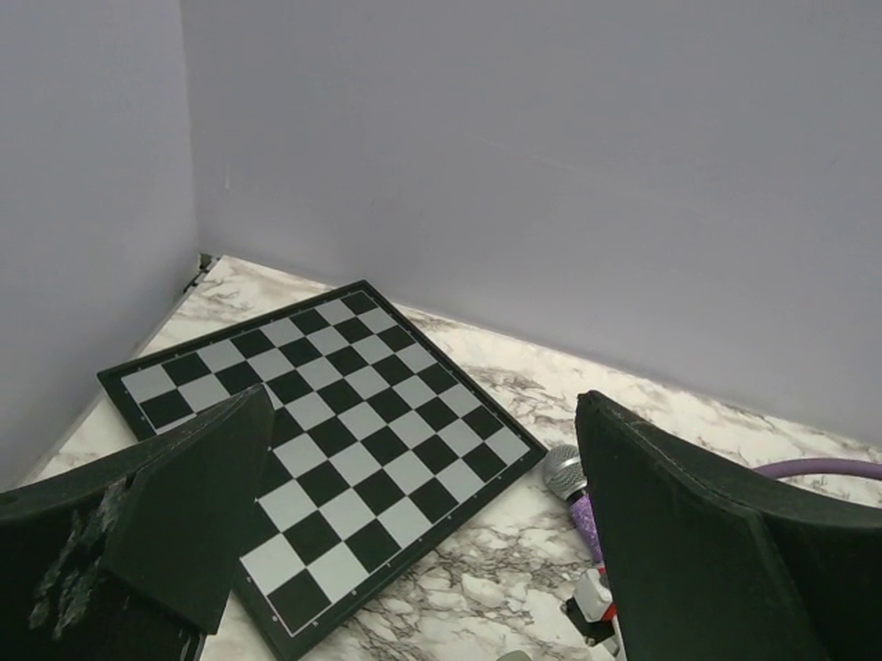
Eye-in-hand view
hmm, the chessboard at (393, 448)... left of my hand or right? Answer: left
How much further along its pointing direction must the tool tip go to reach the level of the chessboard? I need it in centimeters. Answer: 17.0
